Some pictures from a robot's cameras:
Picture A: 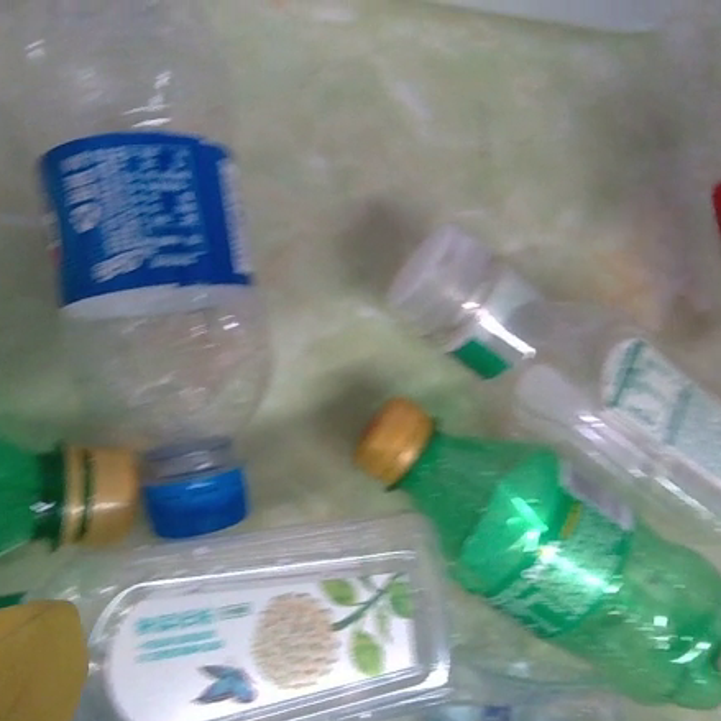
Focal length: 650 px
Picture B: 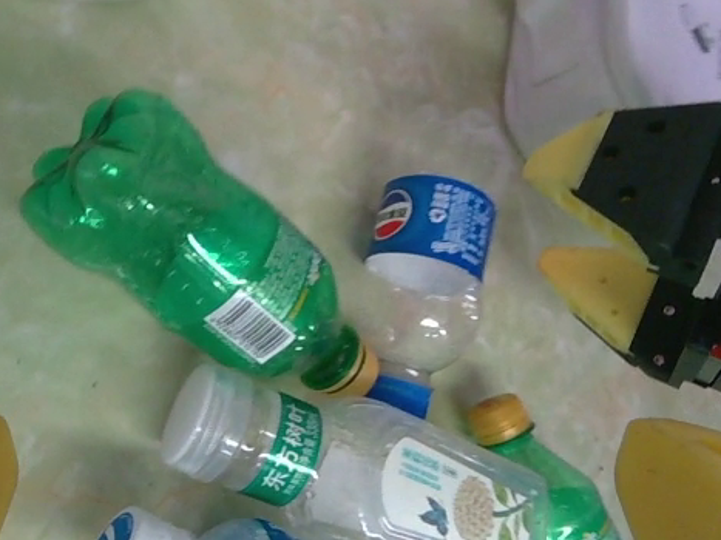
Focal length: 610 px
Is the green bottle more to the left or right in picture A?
right

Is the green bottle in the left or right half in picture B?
left

